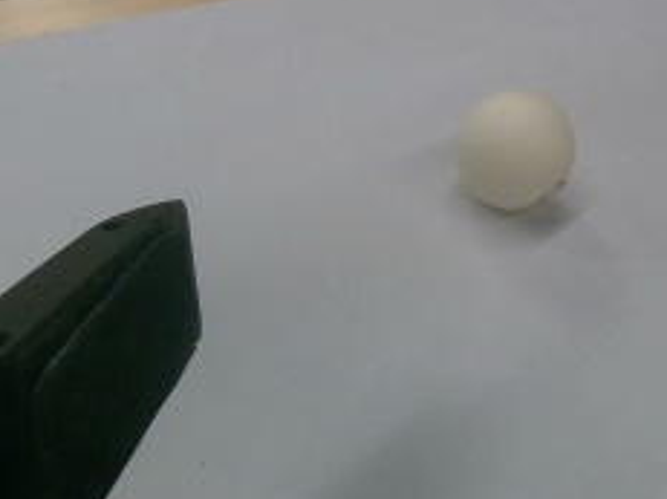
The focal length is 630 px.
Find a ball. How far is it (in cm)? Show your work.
Location: (515, 148)
Opposite edges: (518, 90), (518, 212)
Size in pixels = 212 - 90 = 122 px
True size ~ 3.9 cm
Distance = focal length * true size / size in pixels = 630 * 3.9 / 122 = 20.1 cm
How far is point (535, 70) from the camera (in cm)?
29.7
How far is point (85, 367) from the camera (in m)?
0.060
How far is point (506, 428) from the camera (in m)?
0.153
